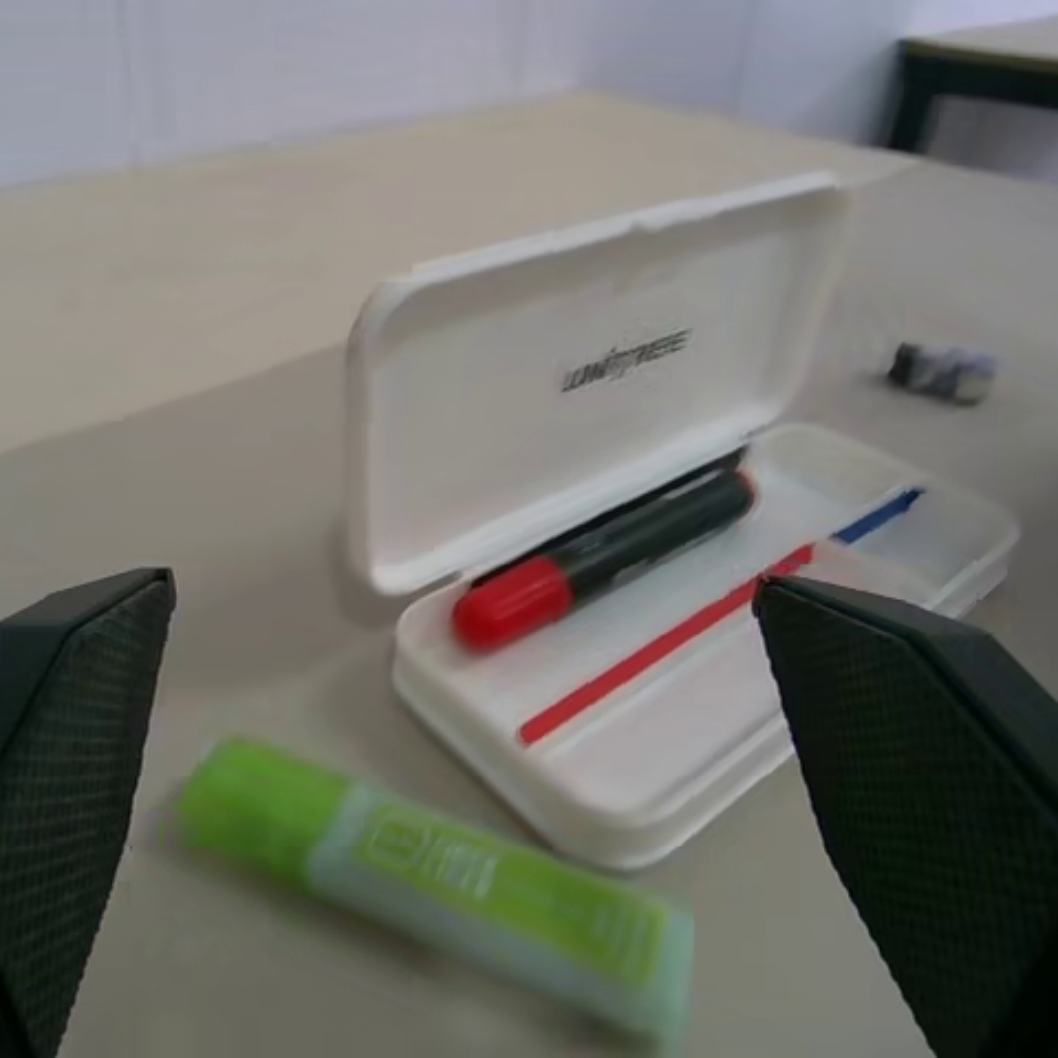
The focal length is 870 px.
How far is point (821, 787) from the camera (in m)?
0.088
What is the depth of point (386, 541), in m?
0.229
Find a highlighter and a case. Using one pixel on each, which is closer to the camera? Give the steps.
Highlighter: at (435, 884), depth ~ 17.3 cm
Case: at (589, 397), depth ~ 23.4 cm
Depths: 17.3 < 23.4
Closer: highlighter
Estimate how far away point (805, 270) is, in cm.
25.8
